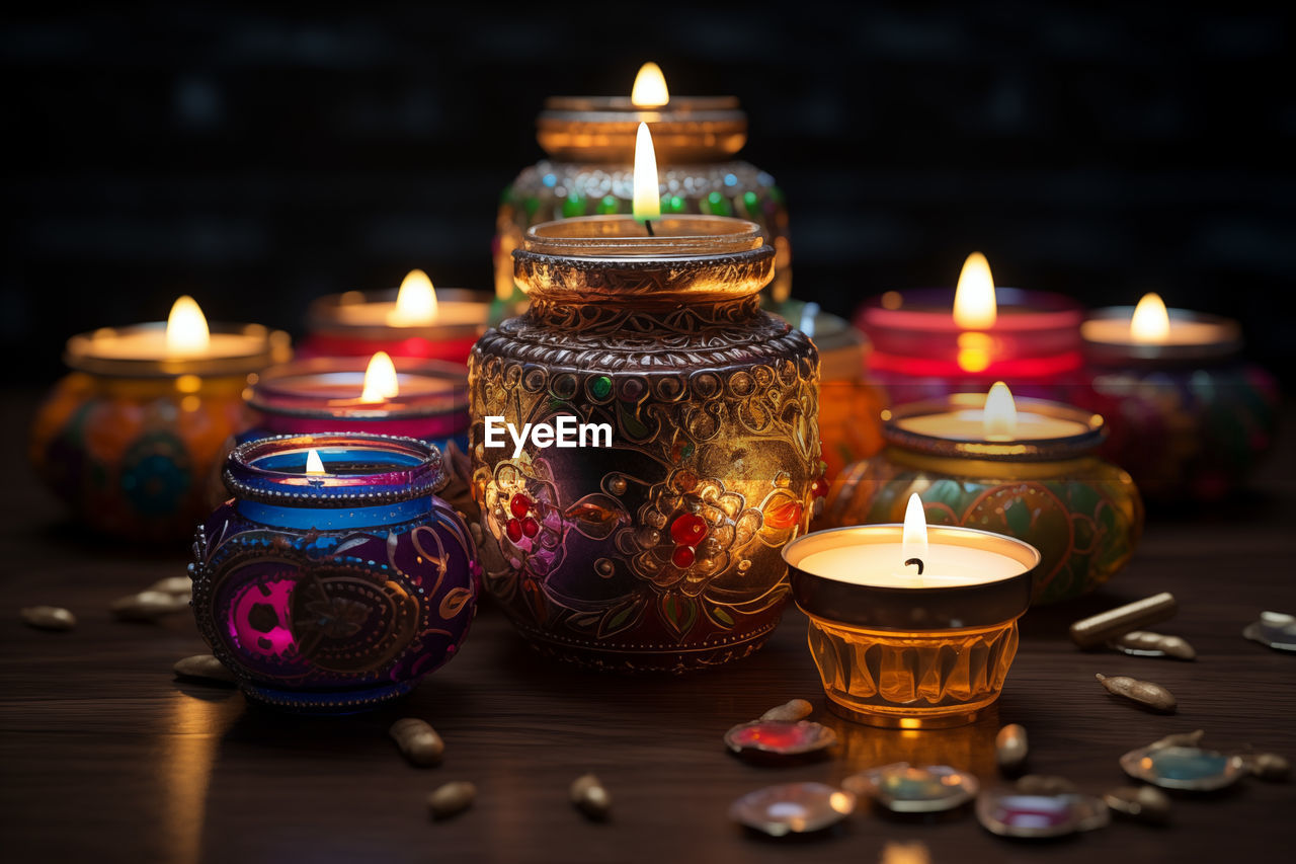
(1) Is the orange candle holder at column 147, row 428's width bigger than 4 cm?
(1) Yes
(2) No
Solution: 1
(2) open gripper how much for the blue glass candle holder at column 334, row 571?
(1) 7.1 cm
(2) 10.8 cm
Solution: 1
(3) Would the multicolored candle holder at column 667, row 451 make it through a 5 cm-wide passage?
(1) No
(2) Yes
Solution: 1
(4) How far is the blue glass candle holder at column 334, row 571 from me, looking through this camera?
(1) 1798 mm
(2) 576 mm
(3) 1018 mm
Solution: 2
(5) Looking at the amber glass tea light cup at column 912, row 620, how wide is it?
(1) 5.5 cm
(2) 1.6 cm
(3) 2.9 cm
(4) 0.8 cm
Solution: 1
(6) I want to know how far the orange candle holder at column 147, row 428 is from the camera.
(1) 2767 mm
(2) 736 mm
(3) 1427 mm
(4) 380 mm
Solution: 2
